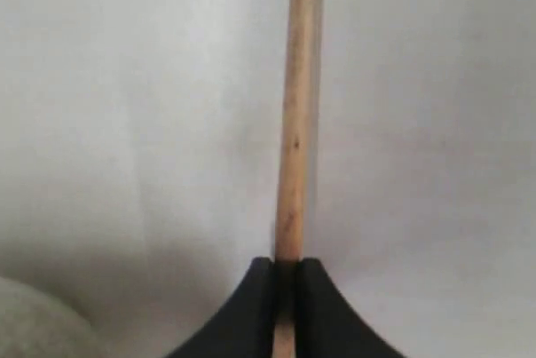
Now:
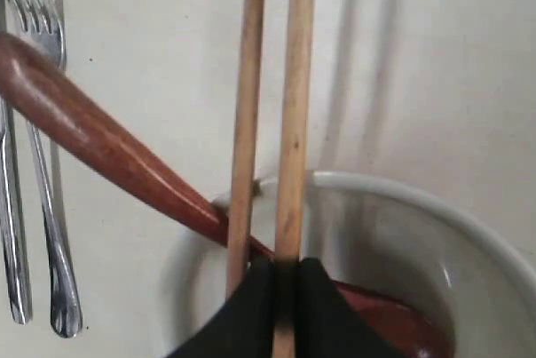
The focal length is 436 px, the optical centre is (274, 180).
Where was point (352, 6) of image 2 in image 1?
out of view
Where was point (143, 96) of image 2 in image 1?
out of view
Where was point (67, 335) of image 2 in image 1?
out of view
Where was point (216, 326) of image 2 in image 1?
on the gripper
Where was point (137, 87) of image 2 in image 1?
out of view
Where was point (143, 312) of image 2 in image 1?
out of view
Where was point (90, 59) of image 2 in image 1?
out of view
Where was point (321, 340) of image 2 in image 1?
on the gripper
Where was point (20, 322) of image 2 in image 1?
out of view
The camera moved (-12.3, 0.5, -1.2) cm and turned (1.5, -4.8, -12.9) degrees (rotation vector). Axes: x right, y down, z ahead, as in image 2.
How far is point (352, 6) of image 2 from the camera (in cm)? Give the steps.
In image 1: out of view, so can't triangulate
Depth: about 15.3 cm
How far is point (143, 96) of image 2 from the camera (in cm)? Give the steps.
In image 1: out of view, so can't triangulate
Depth: about 19.0 cm
